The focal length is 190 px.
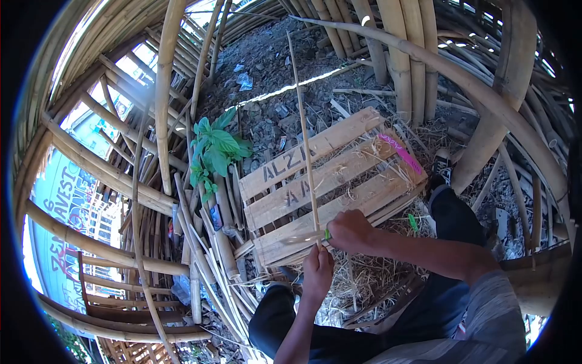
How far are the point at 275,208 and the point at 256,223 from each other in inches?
3.56

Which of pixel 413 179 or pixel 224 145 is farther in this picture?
pixel 224 145

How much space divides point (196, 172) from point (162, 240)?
0.83 meters

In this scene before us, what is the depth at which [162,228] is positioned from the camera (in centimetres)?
132.7

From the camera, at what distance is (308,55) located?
1561 millimetres

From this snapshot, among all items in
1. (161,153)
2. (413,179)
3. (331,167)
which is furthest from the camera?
(161,153)

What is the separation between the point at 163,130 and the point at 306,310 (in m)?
0.92

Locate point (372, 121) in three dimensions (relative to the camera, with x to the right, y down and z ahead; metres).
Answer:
(0.263, -0.202, 0.602)

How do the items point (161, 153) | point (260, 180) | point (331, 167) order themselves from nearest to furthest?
point (331, 167), point (260, 180), point (161, 153)

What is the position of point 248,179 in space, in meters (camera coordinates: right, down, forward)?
(-0.190, 0.004, 0.702)

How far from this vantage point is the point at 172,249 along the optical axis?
1282mm

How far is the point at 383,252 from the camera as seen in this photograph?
1.043 feet

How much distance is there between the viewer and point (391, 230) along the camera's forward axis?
2.393 feet

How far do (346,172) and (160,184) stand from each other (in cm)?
161.0

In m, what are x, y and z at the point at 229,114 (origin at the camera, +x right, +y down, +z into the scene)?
(-0.446, -0.415, 1.100)

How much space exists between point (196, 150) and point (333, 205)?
1084 mm

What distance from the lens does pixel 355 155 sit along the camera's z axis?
574 mm

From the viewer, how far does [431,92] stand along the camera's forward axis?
27.91 inches

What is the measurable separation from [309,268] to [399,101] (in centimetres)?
84.4

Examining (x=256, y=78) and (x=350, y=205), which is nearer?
(x=350, y=205)

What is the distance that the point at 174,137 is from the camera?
1.74 meters

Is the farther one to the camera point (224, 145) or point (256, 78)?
point (256, 78)

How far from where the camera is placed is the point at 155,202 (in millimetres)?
1094
